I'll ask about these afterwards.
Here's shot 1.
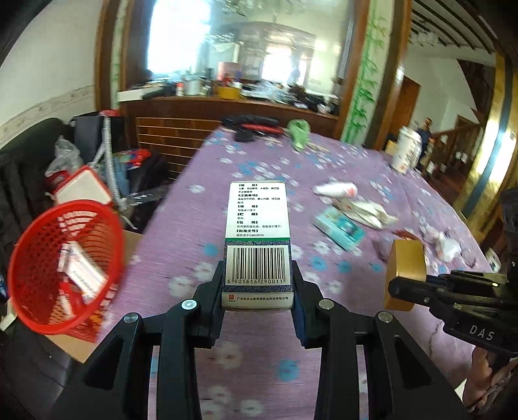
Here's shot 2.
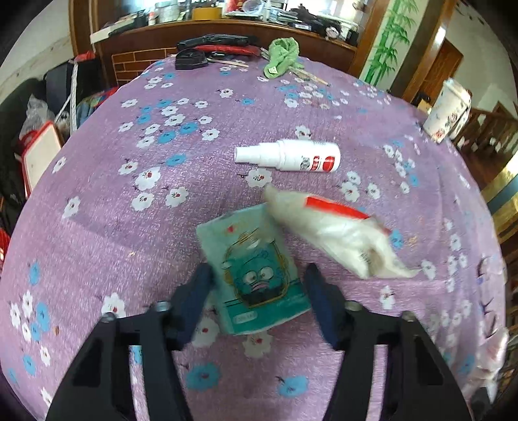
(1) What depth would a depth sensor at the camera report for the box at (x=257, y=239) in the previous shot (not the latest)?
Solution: about 10.3 cm
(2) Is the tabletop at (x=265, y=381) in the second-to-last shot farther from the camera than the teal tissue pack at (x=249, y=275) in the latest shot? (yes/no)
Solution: yes
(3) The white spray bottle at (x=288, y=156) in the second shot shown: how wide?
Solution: about 2.9 cm
